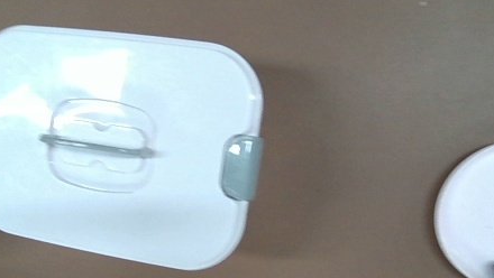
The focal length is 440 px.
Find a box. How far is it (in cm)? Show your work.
Pixel: (106, 221)
Edges: (96, 253), (127, 35)
Span in pixels = sqrt((127 - 96)**2 + (253 - 35)**2) = 220 px
Actual span ~ 23.9 cm
Distance = focal length * actual span / span in pixels = 440 * 23.9 / 220 = 47.8 cm
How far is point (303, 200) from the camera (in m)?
0.582
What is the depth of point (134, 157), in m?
0.467
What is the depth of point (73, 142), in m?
0.479
